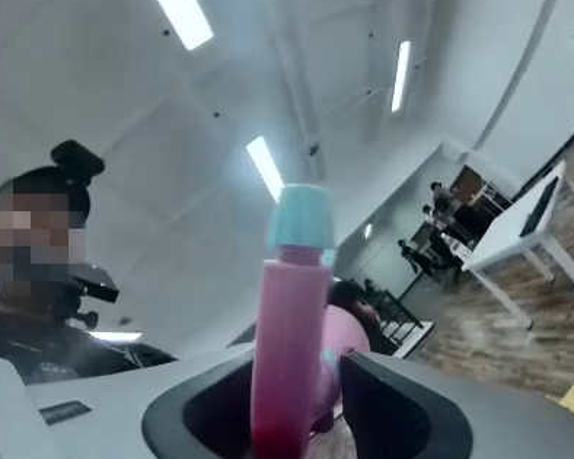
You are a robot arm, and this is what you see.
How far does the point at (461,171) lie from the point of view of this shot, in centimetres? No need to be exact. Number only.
460
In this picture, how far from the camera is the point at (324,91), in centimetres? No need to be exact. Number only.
320
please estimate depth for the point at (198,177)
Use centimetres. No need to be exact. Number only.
310
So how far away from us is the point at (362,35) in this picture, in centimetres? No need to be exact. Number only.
275
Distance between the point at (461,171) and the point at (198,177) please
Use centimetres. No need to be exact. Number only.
595
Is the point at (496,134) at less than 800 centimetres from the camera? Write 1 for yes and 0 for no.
1
